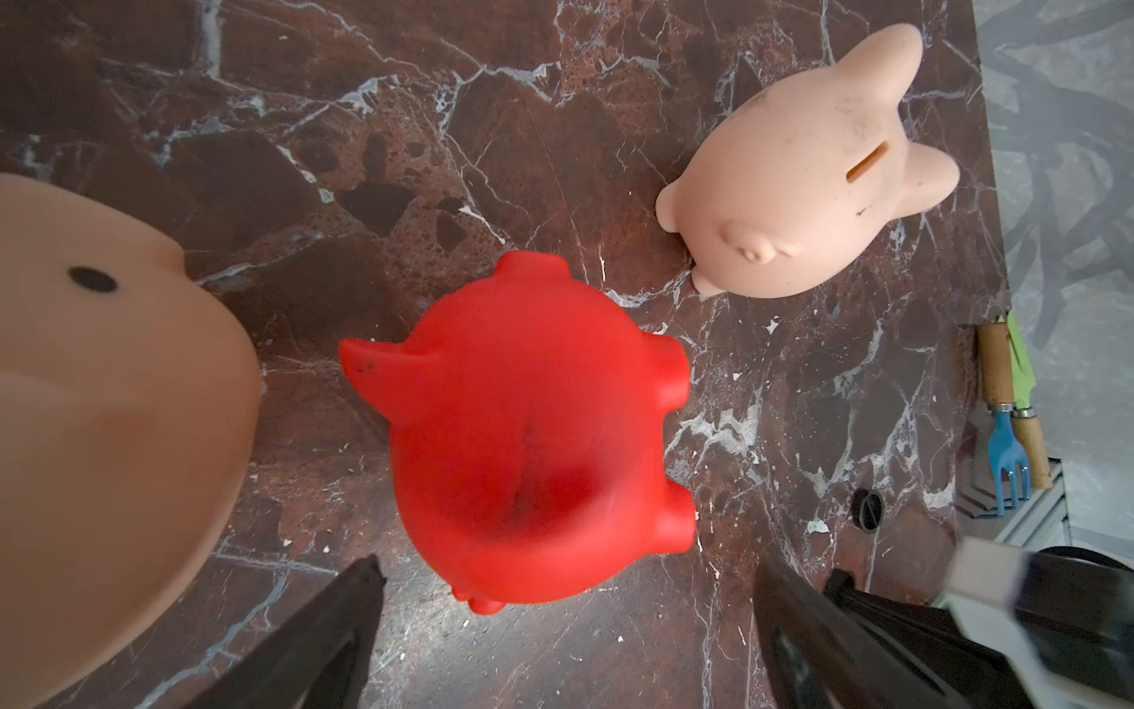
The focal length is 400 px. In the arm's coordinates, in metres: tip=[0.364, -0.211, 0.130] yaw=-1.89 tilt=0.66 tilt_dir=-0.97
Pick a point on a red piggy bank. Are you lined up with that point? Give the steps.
Red piggy bank: pixel (517, 343)
Going straight down, the gripper lands at: (544, 555)
Offset right in the picture: about -0.005 m
Offset up in the picture: about 0.054 m
Picture right, in the arm's axes = (cos(yaw), sin(yaw)) = (cos(-1.89), sin(-1.89)) = (-0.314, -0.949)
Picture up, in the arm's axes = (-sin(yaw), cos(yaw)) = (0.949, -0.314)
Move = offset right * picture right + offset up * picture up = -0.005 * (-0.314, -0.949) + 0.054 * (0.949, -0.314) = (0.053, -0.012) m
New position = tip + move = (0.364, -0.211) + (0.053, -0.012) = (0.417, -0.223) m
Distance to move = sqrt(0.053^2 + (-0.012)^2) = 0.054 m
Lined up (within 0.02 m)? 0.054 >= 0.02, so no
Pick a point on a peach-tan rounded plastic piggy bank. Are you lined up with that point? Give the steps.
Peach-tan rounded plastic piggy bank: pixel (127, 360)
Going straight down, the gripper lands at: (544, 555)
Offset right in the picture: about -0.091 m
Offset up in the picture: about 0.049 m
Picture right, in the arm's axes = (cos(yaw), sin(yaw)) = (cos(-1.89), sin(-1.89)) = (-0.314, -0.949)
Picture up, in the arm's axes = (-sin(yaw), cos(yaw)) = (0.949, -0.314)
Move = offset right * picture right + offset up * picture up = -0.091 * (-0.314, -0.949) + 0.049 * (0.949, -0.314) = (0.075, 0.071) m
New position = tip + move = (0.364, -0.211) + (0.075, 0.071) = (0.439, -0.140) m
Distance to move = sqrt(0.075^2 + 0.071^2) = 0.103 m
Lined up (within 0.02 m)? 0.103 >= 0.02, so no
